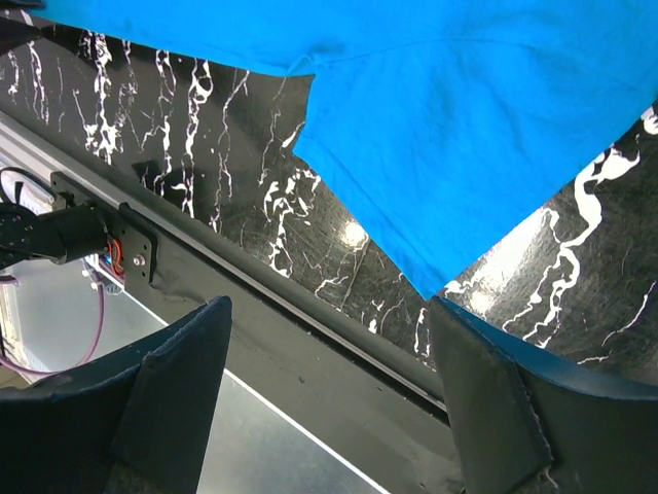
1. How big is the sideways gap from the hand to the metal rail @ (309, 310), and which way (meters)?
0.02 meters to the left
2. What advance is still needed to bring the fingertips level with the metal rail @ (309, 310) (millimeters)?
About 128 millimeters
